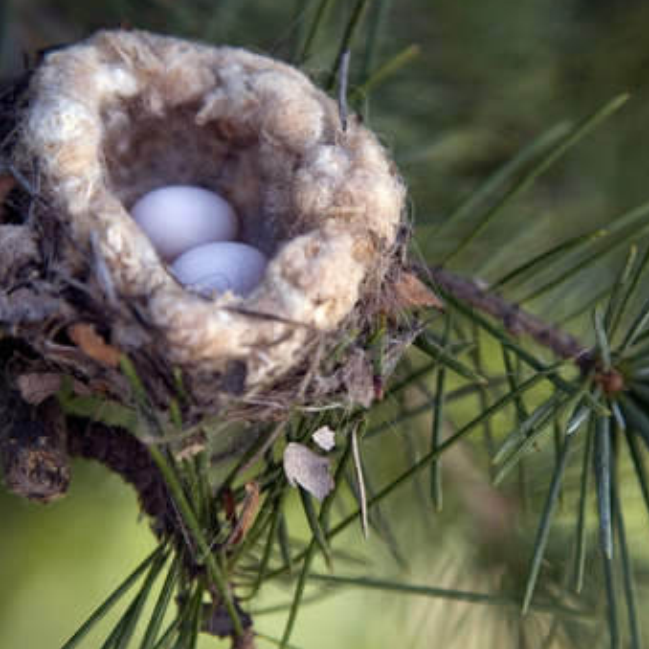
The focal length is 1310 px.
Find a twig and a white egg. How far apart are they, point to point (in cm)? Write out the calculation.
Twig: pixel (512, 314), depth ~ 14.5 cm
White egg: pixel (184, 219), depth ~ 15.7 cm
Difference in the image plane ~ 3.9 cm
Depth difference = 15.7 - 14.5 = 1.2 cm
Total distance = sqrt(difference in the image plane**2 + depth difference**2) = sqrt(3.9**2 + 1.2**2) = 4.1 cm
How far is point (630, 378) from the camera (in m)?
0.14
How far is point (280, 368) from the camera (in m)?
0.13
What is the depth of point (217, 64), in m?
0.15
